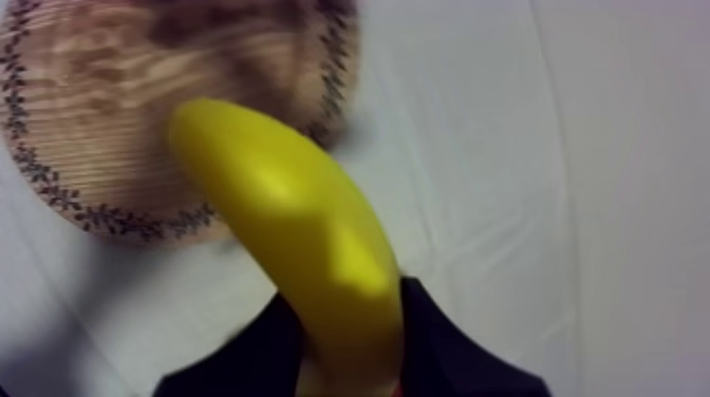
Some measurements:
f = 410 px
range the spot at (162,333) to the spot at (201,271) (mm)	70
estimated depth of the spot at (78,326) (mm)	282
closer to camera (the spot at (143,164) vs the spot at (362,33))	spot at (143,164)
the spot at (201,271) range from camera (mm)	319
the spot at (227,53) depth from viewpoint (mm)	290
